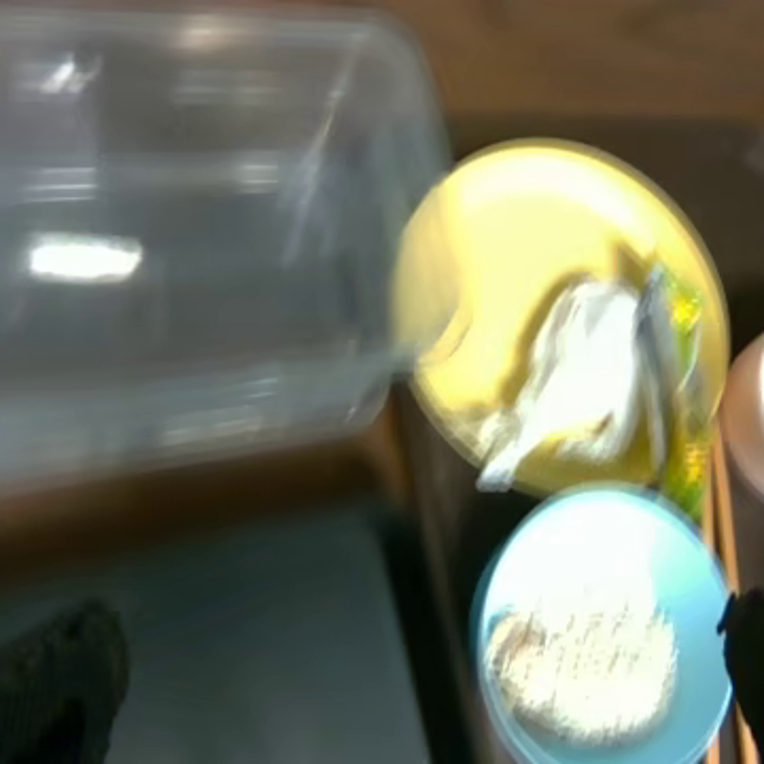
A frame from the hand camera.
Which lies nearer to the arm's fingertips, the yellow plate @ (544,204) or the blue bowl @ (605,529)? blue bowl
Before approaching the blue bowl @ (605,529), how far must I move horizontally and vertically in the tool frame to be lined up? right: 8.5 cm, down: 12.5 cm
